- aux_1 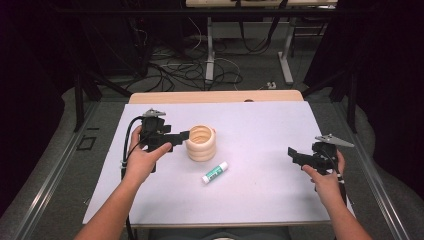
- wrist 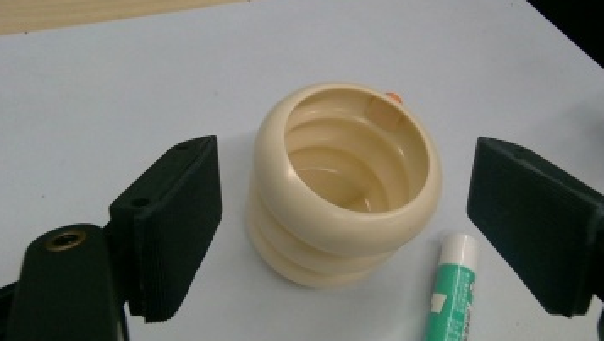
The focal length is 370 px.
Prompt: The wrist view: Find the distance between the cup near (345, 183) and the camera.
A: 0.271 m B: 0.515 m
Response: A

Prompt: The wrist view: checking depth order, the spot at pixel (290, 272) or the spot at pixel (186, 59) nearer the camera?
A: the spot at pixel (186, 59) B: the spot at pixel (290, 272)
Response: B

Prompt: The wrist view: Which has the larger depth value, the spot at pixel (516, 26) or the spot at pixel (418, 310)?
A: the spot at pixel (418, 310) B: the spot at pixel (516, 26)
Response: B

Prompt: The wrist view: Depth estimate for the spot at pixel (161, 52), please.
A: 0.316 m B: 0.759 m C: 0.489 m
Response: A

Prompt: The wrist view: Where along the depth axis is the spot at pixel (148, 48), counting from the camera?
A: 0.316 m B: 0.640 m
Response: A

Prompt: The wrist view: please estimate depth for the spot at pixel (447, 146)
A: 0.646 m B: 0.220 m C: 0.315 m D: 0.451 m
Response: C

